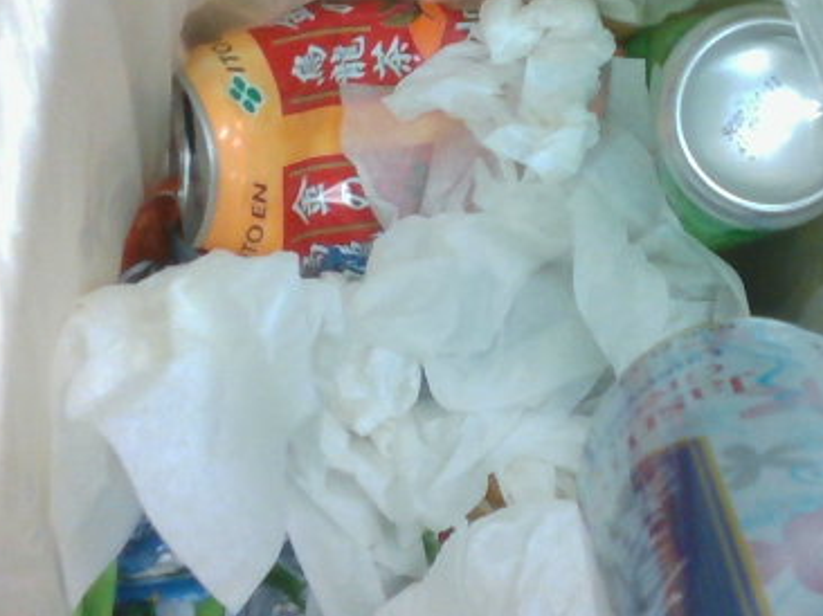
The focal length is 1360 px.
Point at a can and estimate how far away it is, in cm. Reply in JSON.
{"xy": [761, 154], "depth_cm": 32.0}
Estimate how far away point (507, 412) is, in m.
0.365
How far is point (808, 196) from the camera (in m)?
0.323
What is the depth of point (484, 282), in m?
0.364
